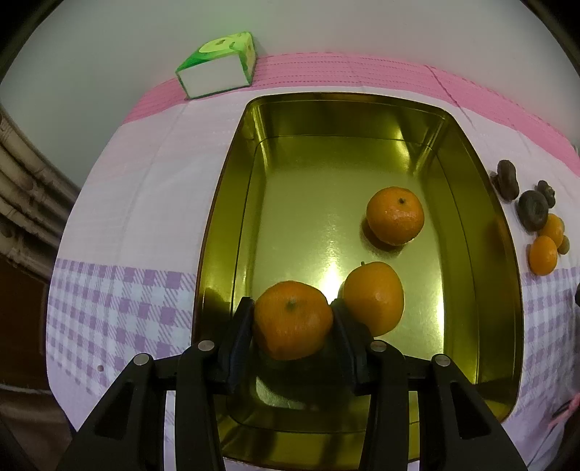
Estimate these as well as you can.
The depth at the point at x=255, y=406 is 11.1 cm.
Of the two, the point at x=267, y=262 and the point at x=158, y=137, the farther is the point at x=158, y=137.
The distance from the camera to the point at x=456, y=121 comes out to 12.4 cm.
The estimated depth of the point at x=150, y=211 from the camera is 17.5 cm.
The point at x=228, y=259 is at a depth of 13.0 cm.
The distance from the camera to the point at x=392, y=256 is 13.9 cm.
